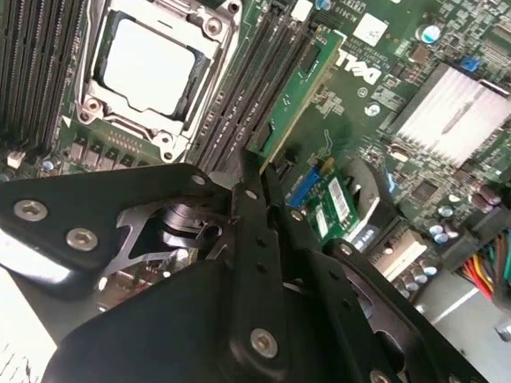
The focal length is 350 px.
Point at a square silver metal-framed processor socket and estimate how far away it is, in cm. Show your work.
Pixel: (154, 65)
Edges: (80, 55), (218, 83)
Span in pixels = sqrt((218 - 80)**2 + (83 - 55)**2) = 141 px
Physical span ~ 7.7 cm
Distance = focal length * physical span / span in pixels = 350 * 7.7 / 141 = 19.1 cm
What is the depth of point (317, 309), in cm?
8.6
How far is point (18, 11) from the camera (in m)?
0.18
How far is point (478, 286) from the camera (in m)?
0.20
